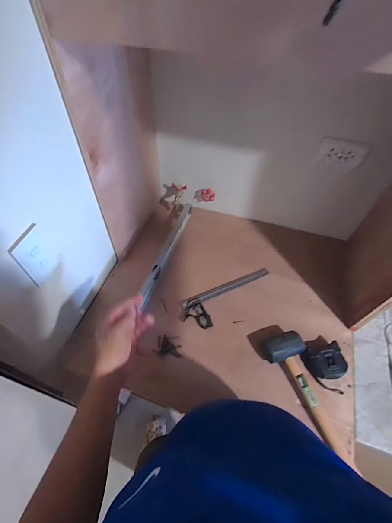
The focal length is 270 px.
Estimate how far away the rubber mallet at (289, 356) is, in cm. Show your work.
Opposite edges: (263, 341), (360, 475)
Physical size ≈ 38.4 cm
Size in the image = √((360 - 263)² + (475 - 341)²) = 165 px
Distance = focal length × physical size / size in the image = 270 × 38.4 / 165 = 62.8 cm
